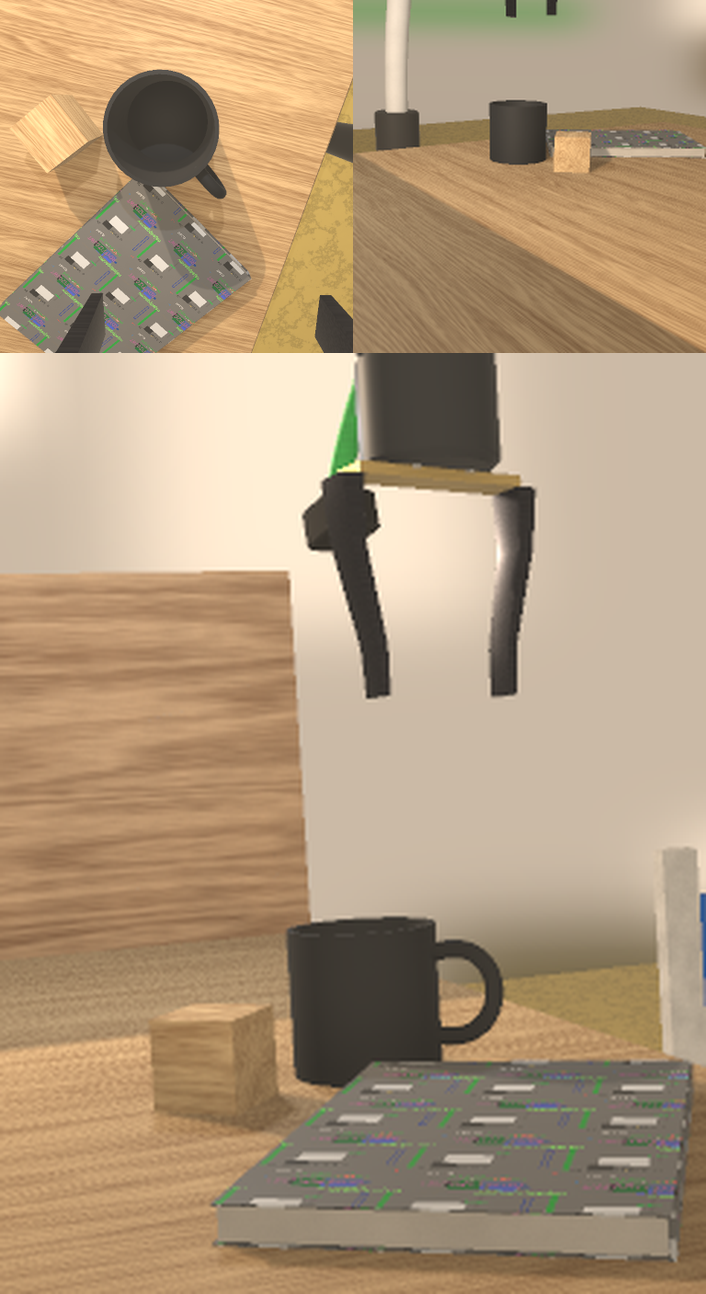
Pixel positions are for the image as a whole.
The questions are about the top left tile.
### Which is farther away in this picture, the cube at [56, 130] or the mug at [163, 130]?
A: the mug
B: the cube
A

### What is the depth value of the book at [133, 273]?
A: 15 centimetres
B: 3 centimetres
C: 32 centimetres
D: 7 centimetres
C

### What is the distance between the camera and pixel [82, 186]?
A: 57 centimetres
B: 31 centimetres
B

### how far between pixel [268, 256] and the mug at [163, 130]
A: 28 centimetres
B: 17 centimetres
B

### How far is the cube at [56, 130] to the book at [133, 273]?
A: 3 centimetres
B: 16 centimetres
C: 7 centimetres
B

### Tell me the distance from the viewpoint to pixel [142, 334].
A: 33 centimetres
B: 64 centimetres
A

